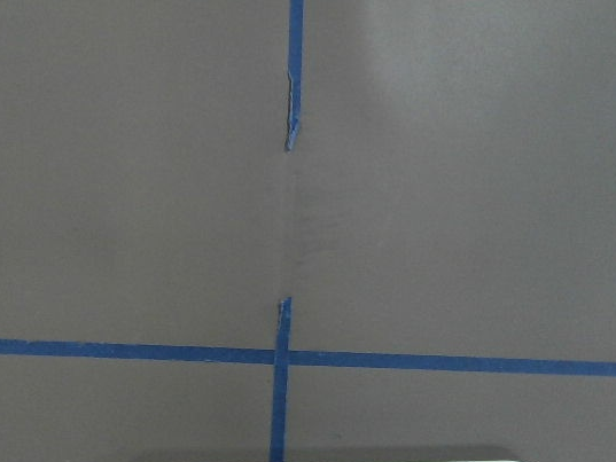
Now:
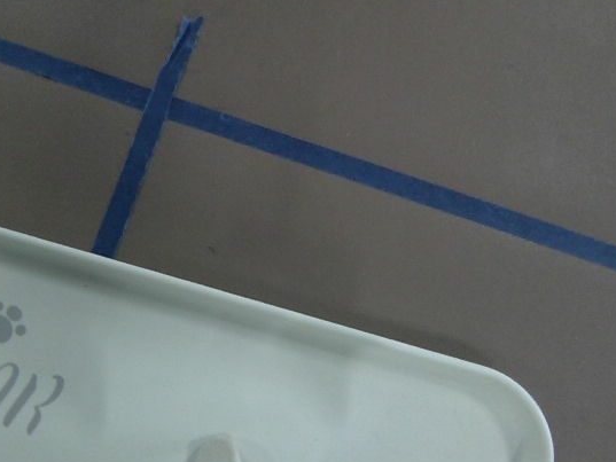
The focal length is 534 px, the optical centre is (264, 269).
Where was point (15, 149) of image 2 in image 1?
[207, 411]
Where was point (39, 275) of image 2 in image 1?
out of view
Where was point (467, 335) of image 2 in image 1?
[495, 441]
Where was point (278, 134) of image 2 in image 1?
[355, 355]
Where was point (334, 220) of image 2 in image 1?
[402, 397]
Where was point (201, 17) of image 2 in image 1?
[290, 297]
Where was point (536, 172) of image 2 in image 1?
[507, 332]
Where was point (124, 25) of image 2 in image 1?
[246, 315]
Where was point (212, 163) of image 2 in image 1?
[323, 384]
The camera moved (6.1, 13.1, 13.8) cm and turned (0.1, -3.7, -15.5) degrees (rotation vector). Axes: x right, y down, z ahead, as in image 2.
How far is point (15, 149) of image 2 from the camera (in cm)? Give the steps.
Same point in image 1: (207, 411)
Lens distortion: small
With the camera's turn undone = (207, 411) rotated by (-0.1, 3.7, 15.5) degrees = (206, 395)
Shift in y = 395 − 149 = 246 px
Pixels from centre = 395 − 269 = 126 px
Depth = (focal length × move down − pixels from centre × move ahead) / shift = (534 × 13.1 − 126 × 13.8) / 246 = (6995.4 − 1738.8) / 246 = 5256.6 / 246 = 21.4 cm
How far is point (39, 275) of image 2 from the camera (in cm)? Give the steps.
Same point in image 1: out of view, so can't triangulate
Depth by eye ≈ 20.7 cm
